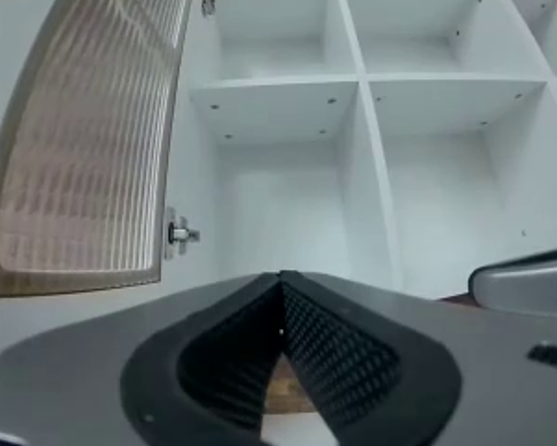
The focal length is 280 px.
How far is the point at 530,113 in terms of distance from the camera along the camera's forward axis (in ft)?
1.41

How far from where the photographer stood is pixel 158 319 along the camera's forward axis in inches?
3.39

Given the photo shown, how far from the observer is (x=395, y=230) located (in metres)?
0.35

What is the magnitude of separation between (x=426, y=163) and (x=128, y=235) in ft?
1.99

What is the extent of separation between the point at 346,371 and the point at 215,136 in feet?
1.74

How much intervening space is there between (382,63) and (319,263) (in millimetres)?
519

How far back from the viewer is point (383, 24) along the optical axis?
1.904ft

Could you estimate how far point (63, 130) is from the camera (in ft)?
0.52

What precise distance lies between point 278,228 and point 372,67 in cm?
46.7

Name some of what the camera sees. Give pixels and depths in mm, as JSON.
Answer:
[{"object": "door", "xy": [87, 115], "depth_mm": 182}]

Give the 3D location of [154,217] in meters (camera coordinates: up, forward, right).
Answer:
(0.001, 0.299, -0.136)

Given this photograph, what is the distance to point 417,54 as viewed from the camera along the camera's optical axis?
0.62 metres

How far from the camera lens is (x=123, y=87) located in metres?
0.22

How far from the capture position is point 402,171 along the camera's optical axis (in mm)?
593

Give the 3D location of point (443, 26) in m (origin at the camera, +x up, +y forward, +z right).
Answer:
(0.506, 0.575, 0.473)

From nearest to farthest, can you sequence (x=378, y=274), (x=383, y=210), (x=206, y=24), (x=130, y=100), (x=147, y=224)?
(x=130, y=100), (x=147, y=224), (x=383, y=210), (x=378, y=274), (x=206, y=24)

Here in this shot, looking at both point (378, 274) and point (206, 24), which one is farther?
point (206, 24)

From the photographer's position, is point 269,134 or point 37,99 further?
point 269,134
